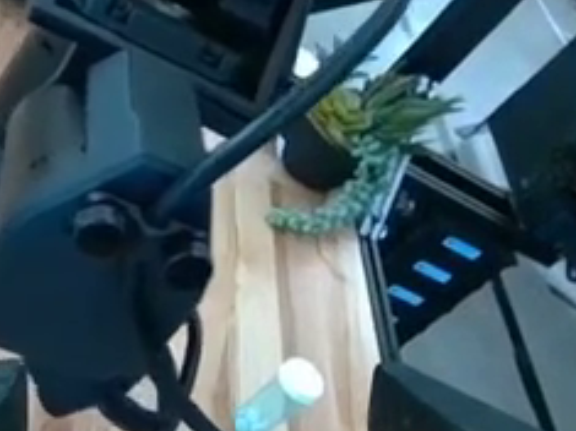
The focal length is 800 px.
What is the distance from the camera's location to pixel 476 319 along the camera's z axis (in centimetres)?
261.4

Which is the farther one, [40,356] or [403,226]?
[403,226]

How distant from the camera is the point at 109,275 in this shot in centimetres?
20.1

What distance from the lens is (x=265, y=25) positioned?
241 millimetres

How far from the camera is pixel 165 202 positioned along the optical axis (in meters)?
0.20

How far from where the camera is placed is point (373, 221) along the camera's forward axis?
0.74 m

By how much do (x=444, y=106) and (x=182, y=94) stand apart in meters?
0.52

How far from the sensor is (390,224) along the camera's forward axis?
867 mm

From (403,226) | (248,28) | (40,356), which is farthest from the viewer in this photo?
(403,226)

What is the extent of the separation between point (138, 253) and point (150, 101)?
4.0 cm

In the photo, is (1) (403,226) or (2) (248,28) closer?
(2) (248,28)

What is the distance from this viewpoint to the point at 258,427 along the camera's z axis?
477mm

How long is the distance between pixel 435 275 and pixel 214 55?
2.320 ft

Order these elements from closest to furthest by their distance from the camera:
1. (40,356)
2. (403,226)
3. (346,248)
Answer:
(40,356) → (346,248) → (403,226)

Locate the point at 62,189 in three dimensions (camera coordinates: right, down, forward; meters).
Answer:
(-0.055, -0.006, 0.189)

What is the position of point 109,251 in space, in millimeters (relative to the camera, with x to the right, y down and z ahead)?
(-45, 9, 195)

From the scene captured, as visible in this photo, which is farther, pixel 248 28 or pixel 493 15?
pixel 493 15

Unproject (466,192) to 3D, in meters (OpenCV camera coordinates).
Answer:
(0.183, -0.023, 0.891)

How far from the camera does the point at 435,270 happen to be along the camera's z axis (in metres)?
0.91

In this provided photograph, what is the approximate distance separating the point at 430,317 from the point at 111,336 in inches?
30.40

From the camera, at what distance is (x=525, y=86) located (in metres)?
3.62

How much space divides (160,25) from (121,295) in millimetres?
78

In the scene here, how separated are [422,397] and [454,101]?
644 mm
